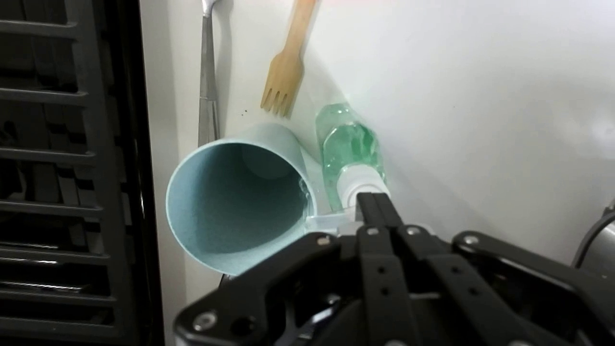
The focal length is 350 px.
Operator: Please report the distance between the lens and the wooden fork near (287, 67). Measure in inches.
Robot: About 11.8 inches.
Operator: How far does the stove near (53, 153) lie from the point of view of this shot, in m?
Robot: About 0.302 metres.
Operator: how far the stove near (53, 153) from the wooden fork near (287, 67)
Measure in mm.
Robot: About 214 millimetres.
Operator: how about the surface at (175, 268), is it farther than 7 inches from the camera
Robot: Yes.
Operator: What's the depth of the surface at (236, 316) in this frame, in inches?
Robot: About 3.4 inches.
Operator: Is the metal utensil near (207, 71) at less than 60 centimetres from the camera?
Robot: Yes.
